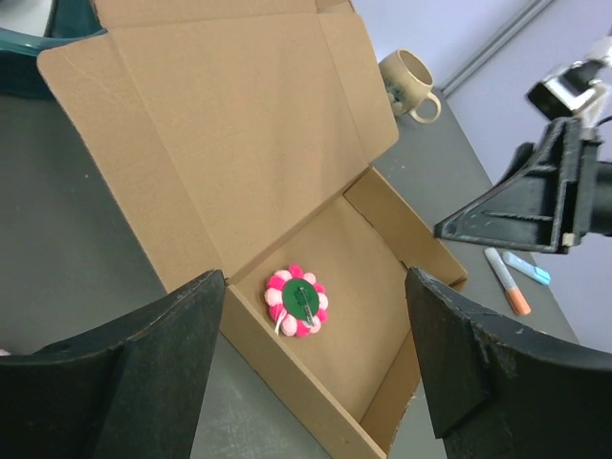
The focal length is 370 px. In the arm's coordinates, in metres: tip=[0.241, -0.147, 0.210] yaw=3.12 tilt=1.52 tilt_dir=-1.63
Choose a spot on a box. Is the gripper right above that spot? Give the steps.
Box: at (234, 120)
Going straight down, the gripper lands at: (177, 384)
Error right in the image ≈ -0.025 m, ignoring height (the point only appears right of the landing spot because of the viewpoint)
Error up in the image ≈ 0.176 m
Image right, in the arm's axes = (cos(yaw), sin(yaw)) = (cos(3.12), sin(3.12)) = (-1.000, 0.022)
Image up, in the arm's axes = (-sin(yaw), cos(yaw)) = (-0.022, -1.000)
Move = error right × image right + error up × image up = -0.025 × (-1.000, 0.022) + 0.176 × (-0.022, -1.000) = (0.021, -0.177) m
New position = tip + move = (0.241, -0.147) + (0.021, -0.177) = (0.262, -0.324) m
Length of the move = √(0.021² + (-0.177)²) = 0.178 m
Lined up (within 0.02 m)? 0.178 ≥ 0.02, so no
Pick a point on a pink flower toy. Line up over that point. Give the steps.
Pink flower toy: at (296, 298)
Going straight down, the gripper lands at: (177, 384)
Error right in the image ≈ 0.092 m
Error up in the image ≈ 0.089 m
Image right, in the arm's axes = (cos(yaw), sin(yaw)) = (cos(3.12), sin(3.12)) = (-1.000, 0.022)
Image up, in the arm's axes = (-sin(yaw), cos(yaw)) = (-0.022, -1.000)
Move = error right × image right + error up × image up = 0.092 × (-1.000, 0.022) + 0.089 × (-0.022, -1.000) = (-0.094, -0.087) m
New position = tip + move = (0.241, -0.147) + (-0.094, -0.087) = (0.147, -0.234) m
Length of the move = √((-0.094)² + (-0.087)²) = 0.128 m
Lined up to begin with (within 0.02 m)? 0.128 ≥ 0.02, so no
